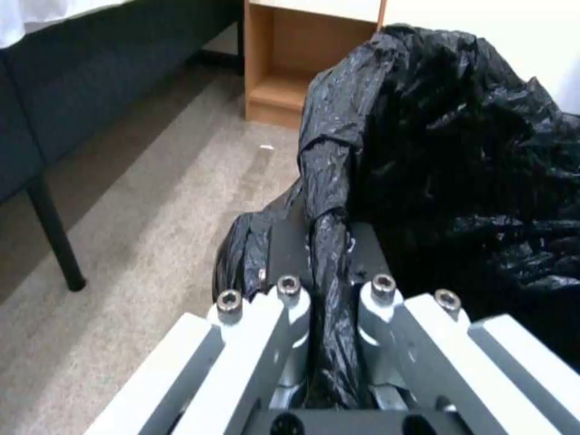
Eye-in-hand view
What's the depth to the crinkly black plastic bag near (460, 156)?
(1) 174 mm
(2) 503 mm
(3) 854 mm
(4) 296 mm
1

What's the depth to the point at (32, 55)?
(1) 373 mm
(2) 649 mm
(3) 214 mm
1

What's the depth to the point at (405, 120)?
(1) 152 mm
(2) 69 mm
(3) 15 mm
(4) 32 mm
1

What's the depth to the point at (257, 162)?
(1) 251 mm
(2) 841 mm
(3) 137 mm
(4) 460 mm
2

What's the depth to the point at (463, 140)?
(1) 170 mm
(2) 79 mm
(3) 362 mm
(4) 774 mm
1

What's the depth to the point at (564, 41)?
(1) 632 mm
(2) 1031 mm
2

